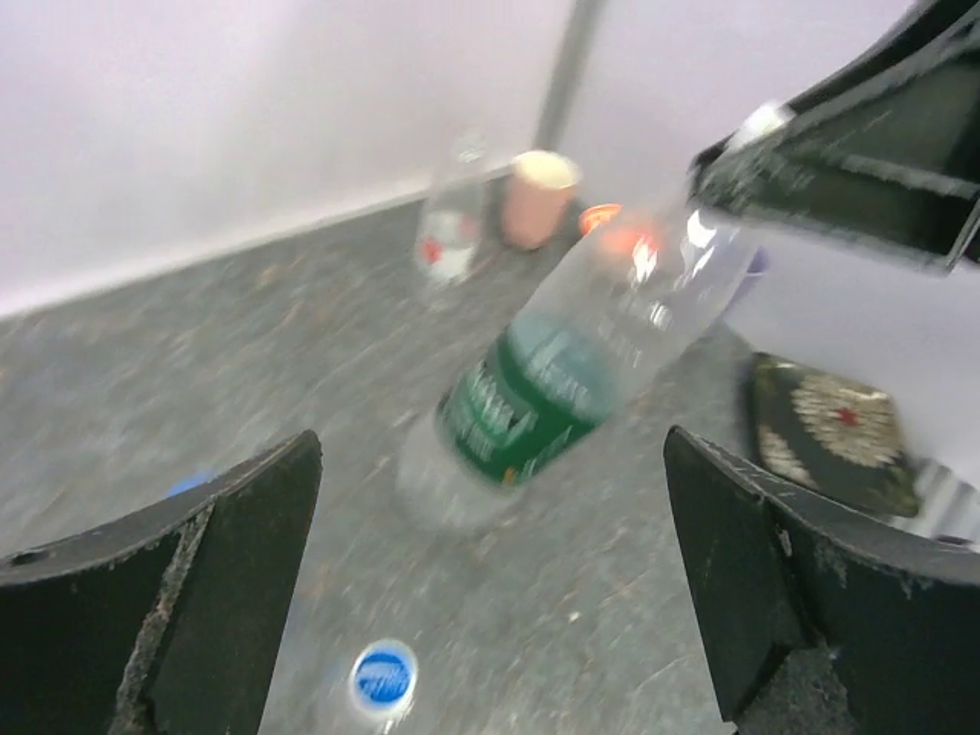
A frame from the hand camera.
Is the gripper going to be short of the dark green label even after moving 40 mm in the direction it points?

yes

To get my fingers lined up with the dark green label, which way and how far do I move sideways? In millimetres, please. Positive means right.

+17

